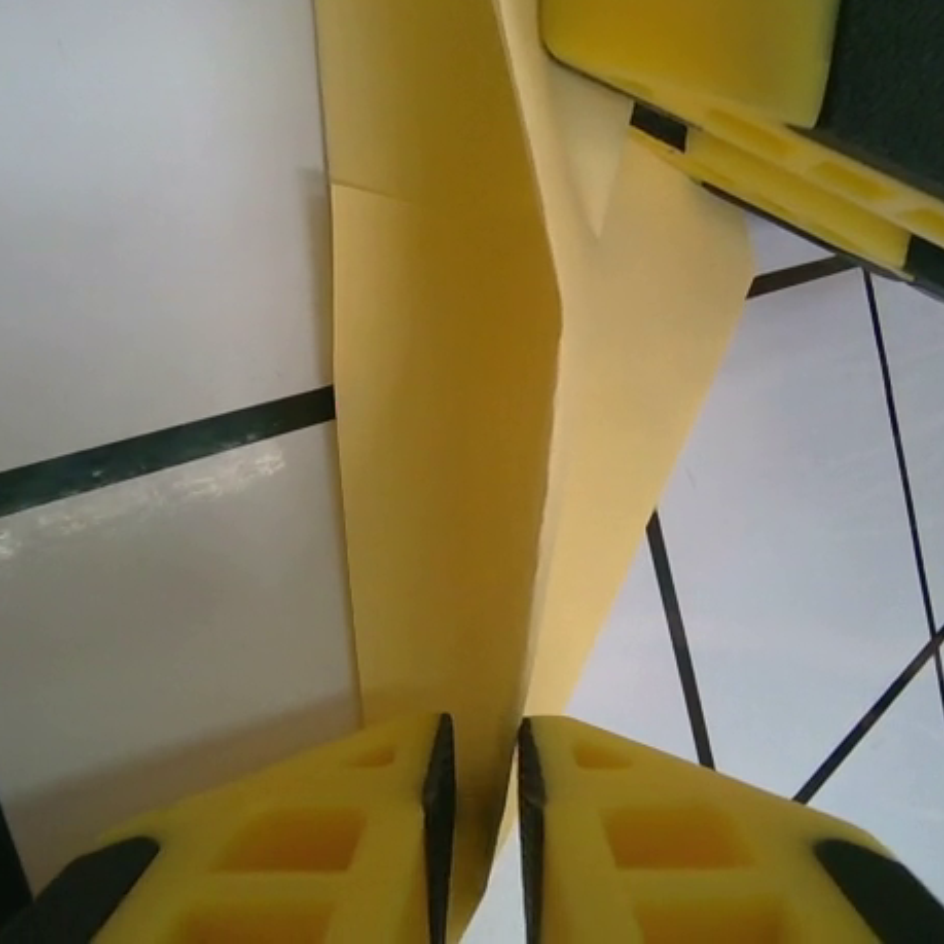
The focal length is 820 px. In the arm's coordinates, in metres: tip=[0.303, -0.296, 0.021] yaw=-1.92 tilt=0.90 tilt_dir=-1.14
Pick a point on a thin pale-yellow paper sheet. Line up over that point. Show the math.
Thin pale-yellow paper sheet: pixel (541, 284)
Where the gripper would land: (468, 746)
Error right in the picture ≈ 0.008 m
Error up in the picture ≈ 0.057 m
Picture right, in the arm's axes = (cos(yaw), sin(yaw)) = (cos(-1.92), sin(-1.92)) = (-0.342, -0.940)
Picture up, in the arm's axes = (-sin(yaw), cos(yaw)) = (0.940, -0.342)
Move = error right * picture right + error up * picture up = 0.008 * (-0.342, -0.940) + 0.057 * (0.940, -0.342) = (0.051, -0.027) m
Target = tip + move = (0.303, -0.296) + (0.051, -0.027) = (0.354, -0.323) m
Distance to move = sqrt(0.051^2 + (-0.027)^2) = 0.058 m
Lined up to begin with (within 0.02 m)? 0.058 >= 0.02, so no
